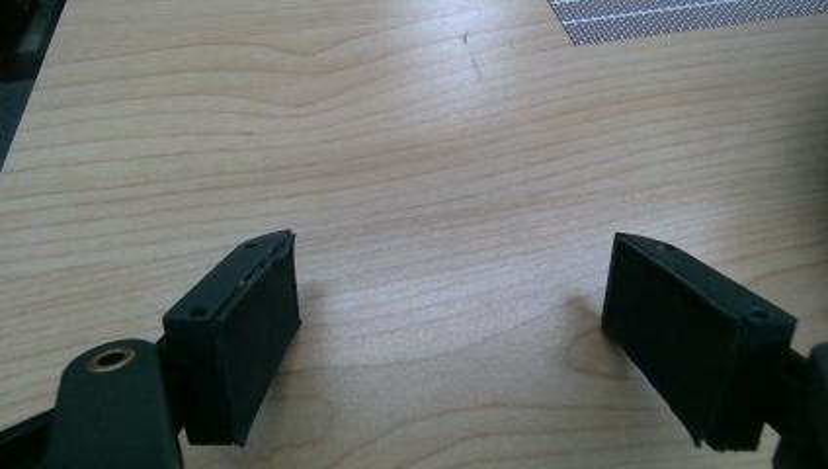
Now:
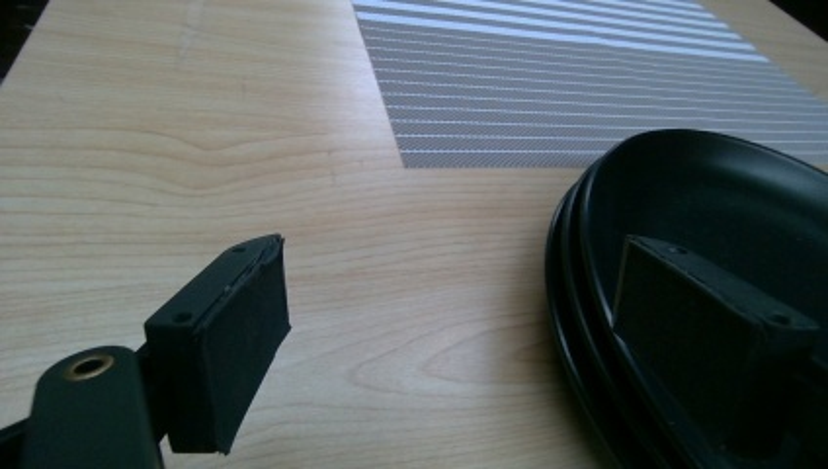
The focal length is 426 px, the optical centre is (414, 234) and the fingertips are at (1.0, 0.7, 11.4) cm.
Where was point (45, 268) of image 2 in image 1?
[134, 229]
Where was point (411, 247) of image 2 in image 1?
[611, 155]
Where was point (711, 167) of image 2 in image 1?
out of view
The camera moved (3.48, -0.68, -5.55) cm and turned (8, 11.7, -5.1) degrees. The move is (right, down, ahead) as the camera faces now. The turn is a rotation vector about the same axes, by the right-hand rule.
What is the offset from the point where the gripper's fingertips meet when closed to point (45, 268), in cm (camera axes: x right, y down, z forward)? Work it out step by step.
Match in image 1: (134, 229)
Lens distortion: small
With the camera's turn undone = (134, 229) rotated by (-8, -11.7, 5.1) degrees = (-15, 259)
Parallax in x = -15 - 45 = -60 px
Pixels from centre = -15 - 414 = -429 px
Depth = (focal length * move right - pixels from centre * move ahead) / parallax = (426 * 3.48 - (-429) * (-5.55)) / (-60) = (1482.48 - 2380.95) / (-60) = -898.47 / (-60) = 15.0 cm
Right of the camera = (x - centre x) * depth / focal length = (45 - 414) * 15.0 / 426 = -13.0 cm
Down from the camera = (y - centre y) * depth / focal length = (268 - 234) * 15.0 / 426 = 1.2 cm
From the fingertips = (right, down, depth) - fingertips = (-13.0, 1.2, 15.0) - (1.0, 0.7, 11.4) = (-14.0, 0.5, 3.6) cm
Would closing now pinch that exact spot? no
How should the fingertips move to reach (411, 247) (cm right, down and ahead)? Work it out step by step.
Match in image 1: (611, 155)
Lens distortion: small
With the camera's turn undone = (611, 155) rotated by (-8, -11.7, 5.1) degrees = (515, 231)
Parallax in x = 515 - 411 = 104 px
Pixels from centre = 515 - 414 = 101 px
Depth = (focal length * move right - pixels from centre * move ahead) / parallax = (426 * 3.48 - 101 * (-5.55)) / 104 = (1482.48 - (-560.55)) / 104 = 2043.03 / 104 = 19.6 cm
Right of the camera = (x - centre x) * depth / focal length = (411 - 414) * 19.6 / 426 = -0.1 cm
Down from the camera = (y - centre y) * depth / focal length = (247 - 234) * 19.6 / 426 = 0.6 cm
From the fingertips = (right, down, depth) - fingertips = (-0.1, 0.6, 19.6) - (1.0, 0.7, 11.4) = (-1.1, -0.1, 8.2) cm
Would closing now pinch that exact spot? no
